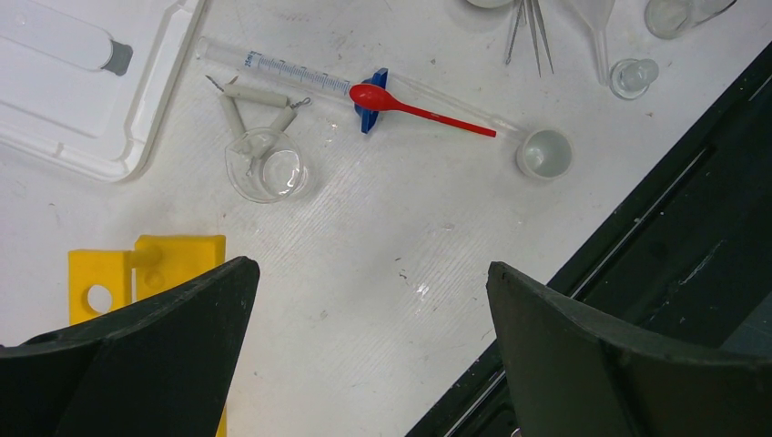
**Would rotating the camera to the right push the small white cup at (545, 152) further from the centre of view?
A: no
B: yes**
A

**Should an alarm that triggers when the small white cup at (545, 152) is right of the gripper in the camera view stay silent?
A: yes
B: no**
B

